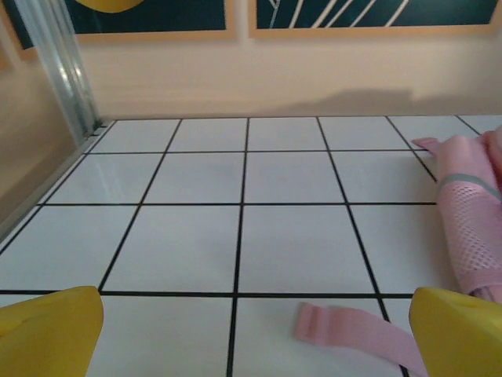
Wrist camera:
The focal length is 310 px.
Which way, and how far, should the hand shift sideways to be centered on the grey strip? right: 0.161 metres
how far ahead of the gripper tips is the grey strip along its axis 0.149 metres
